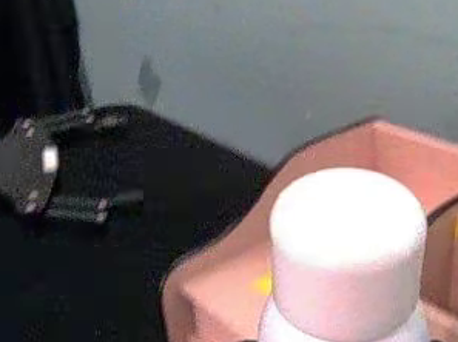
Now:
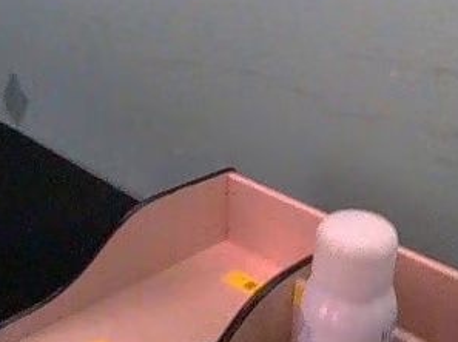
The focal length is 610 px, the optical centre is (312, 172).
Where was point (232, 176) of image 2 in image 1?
[377, 123]
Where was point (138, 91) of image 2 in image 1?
[268, 60]
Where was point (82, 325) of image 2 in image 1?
[251, 261]
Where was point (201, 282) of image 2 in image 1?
hidden
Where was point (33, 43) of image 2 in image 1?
[165, 25]
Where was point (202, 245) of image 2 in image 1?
hidden
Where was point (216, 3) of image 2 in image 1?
out of view
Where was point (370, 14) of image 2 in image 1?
out of view
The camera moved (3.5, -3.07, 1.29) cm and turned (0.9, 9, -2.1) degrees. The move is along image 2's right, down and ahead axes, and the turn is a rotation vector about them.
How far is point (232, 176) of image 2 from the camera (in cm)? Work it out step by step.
In image 1: (377, 123)
Lens distortion: small
Without the rotation = (377, 123) rotated by (-0.9, -9, 2.1) degrees = (282, 133)
Shift in x = 282 − 232 = 50 px
Pixels from centre = 282 − 312 = -30 px
Depth = (focal length × move right − pixels from centre × move ahead) ÷ shift = (610 × 3.5 − (-30) × 1.29) ÷ 50 = (2135 − (-38.7)) ÷ 50 = 2173.7 ÷ 50 = 43.5 cm
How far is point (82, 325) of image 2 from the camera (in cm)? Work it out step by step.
In image 1: (251, 261)
Lens distortion: small
Without the rotation = (251, 261) rotated by (-0.9, -9, 2.1) degrees = (148, 269)
Shift in x = 148 − 82 = 66 px
Pixels from centre = 148 − 312 = -164 px
Depth = (focal length × move right − pixels from centre × move ahead) ÷ shift = (610 × 3.5 − (-164) × 1.29) ÷ 66 = (2135 − (-211.56)) ÷ 66 = 2346.56 ÷ 66 = 35.6 cm
